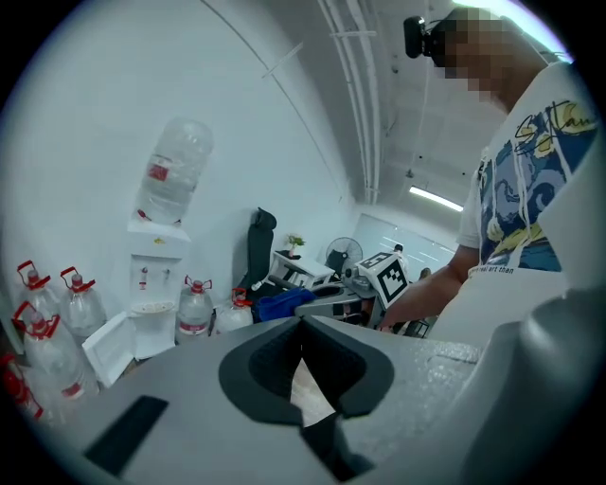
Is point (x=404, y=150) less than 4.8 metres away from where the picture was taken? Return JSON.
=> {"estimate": true}
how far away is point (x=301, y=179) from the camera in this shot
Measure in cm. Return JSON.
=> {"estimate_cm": 163.6}
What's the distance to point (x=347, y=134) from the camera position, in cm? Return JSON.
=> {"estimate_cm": 214.5}
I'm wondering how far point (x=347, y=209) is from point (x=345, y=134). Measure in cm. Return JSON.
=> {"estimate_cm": 181.7}
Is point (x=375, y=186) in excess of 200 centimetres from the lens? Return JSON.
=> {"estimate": true}
